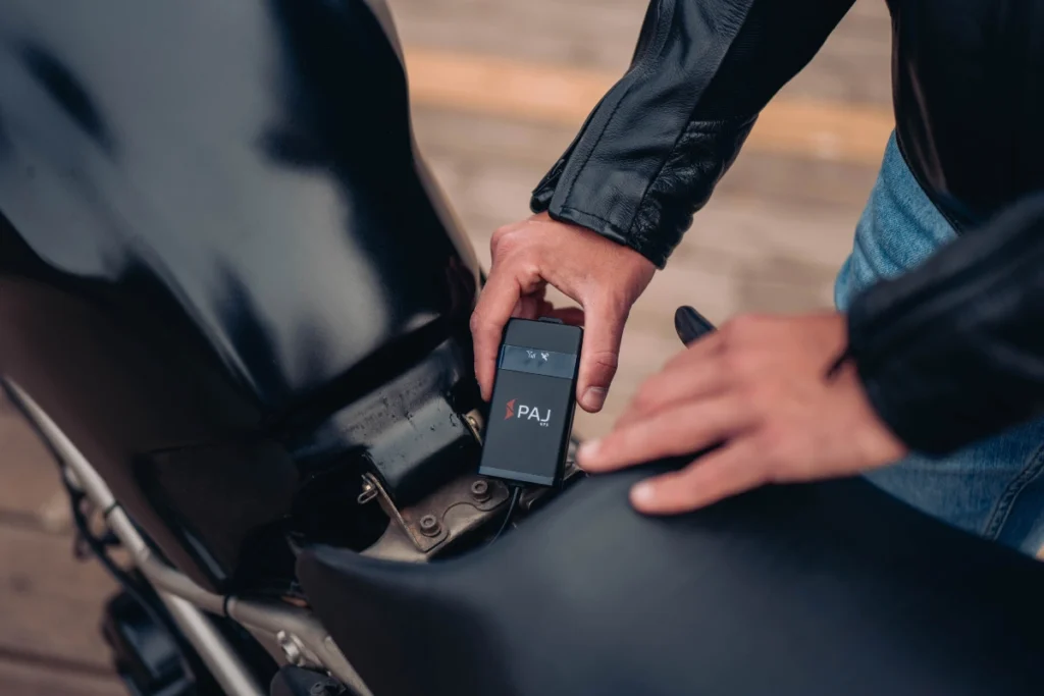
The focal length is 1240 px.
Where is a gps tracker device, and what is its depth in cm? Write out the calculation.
Position in the image: (532, 403)
Edges: (518, 482), (547, 319)
Size in pixels = √((547 − 518)² + (482 − 319)²) = 166 px
Real size ≈ 10.0 cm
Distance from the camera = focal length × real size / size in pixels = 1240 × 10.0 / 166 = 74.7 cm
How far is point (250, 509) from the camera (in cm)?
76.8
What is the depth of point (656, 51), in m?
0.881
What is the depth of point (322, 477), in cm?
76.1
